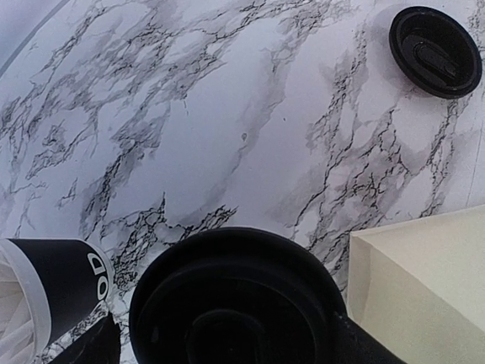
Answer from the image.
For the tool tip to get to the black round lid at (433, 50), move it 18.7 cm right, 12.0 cm up and 15.5 cm forward.
